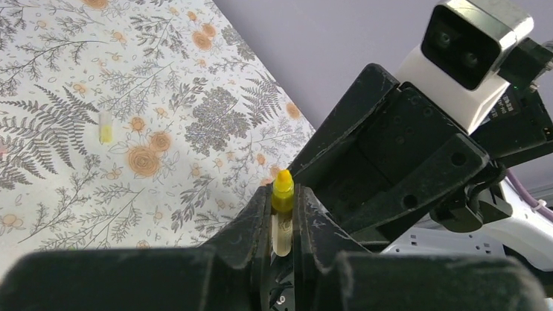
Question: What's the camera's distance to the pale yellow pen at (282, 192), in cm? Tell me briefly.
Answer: 12.3 cm or so.

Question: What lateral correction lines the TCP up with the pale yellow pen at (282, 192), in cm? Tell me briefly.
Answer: About 0.1 cm to the left.

